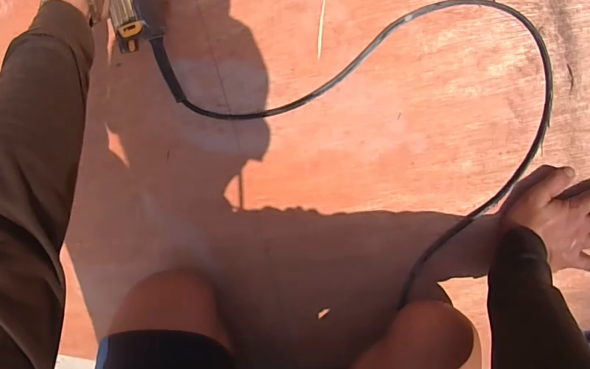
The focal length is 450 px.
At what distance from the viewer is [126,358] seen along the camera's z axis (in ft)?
1.445

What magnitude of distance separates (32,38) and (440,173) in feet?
1.414

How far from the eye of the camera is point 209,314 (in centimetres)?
50.9

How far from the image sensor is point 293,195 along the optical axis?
51.6 cm

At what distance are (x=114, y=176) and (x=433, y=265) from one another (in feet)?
1.387

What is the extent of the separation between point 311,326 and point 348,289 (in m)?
0.073

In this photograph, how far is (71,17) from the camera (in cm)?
32.5

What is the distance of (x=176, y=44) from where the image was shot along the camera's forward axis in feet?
1.543

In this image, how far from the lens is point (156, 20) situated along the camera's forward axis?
42.2cm

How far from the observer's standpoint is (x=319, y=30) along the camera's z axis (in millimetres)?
445

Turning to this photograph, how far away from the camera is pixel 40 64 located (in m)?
0.288

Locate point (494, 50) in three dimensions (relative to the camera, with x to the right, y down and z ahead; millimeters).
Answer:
(222, -136, 432)

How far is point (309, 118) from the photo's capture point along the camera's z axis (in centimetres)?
48.1

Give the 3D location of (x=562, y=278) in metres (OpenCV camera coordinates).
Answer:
(0.362, 0.122, 0.503)

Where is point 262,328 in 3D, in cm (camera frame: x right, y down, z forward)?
(-3.7, 19.4, 58.2)
